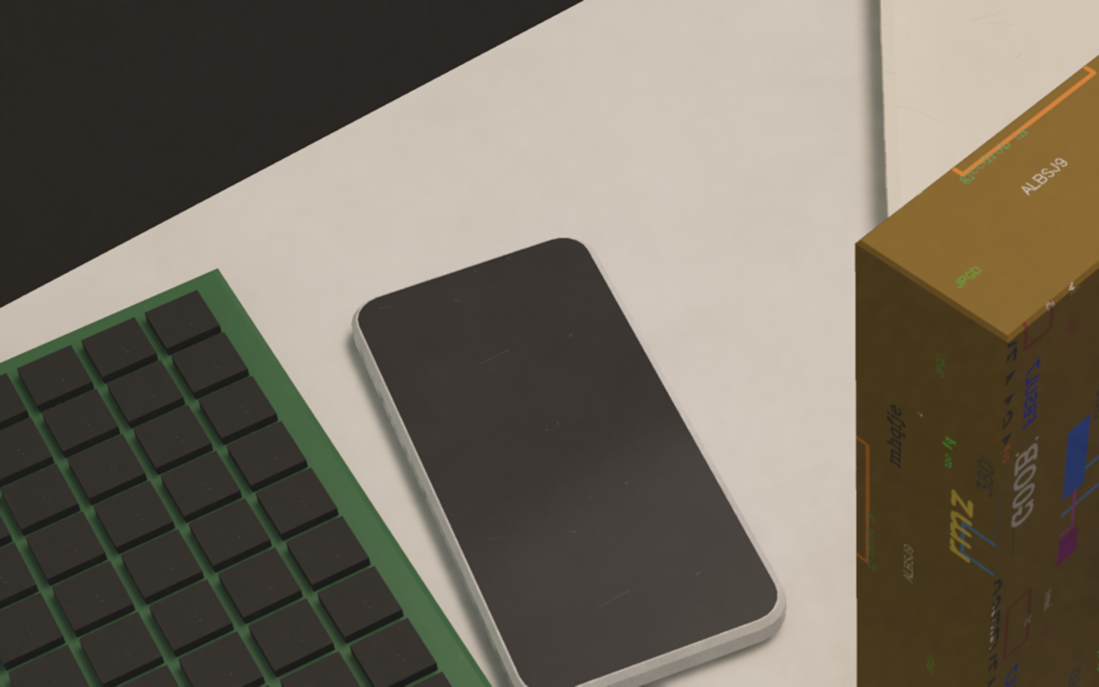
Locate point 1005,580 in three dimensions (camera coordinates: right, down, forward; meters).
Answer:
(0.093, 0.049, 0.542)

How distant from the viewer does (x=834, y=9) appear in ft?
2.680

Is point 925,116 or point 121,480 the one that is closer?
point 121,480

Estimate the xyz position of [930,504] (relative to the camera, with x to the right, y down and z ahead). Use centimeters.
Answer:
(7.8, 3.3, 53.9)

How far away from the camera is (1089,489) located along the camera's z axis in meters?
0.547

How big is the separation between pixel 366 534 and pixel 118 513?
65 mm

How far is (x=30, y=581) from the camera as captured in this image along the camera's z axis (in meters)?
0.671

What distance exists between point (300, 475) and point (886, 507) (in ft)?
0.622

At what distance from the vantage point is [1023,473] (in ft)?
1.706

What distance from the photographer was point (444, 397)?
0.712 meters

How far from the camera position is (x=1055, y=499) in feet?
1.764

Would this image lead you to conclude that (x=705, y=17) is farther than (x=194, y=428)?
Yes

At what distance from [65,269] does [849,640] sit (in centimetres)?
40.4

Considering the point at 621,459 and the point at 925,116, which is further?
the point at 925,116

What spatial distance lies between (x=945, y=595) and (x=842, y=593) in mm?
112

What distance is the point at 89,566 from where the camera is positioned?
0.675 metres

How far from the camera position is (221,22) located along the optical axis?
0.932 m
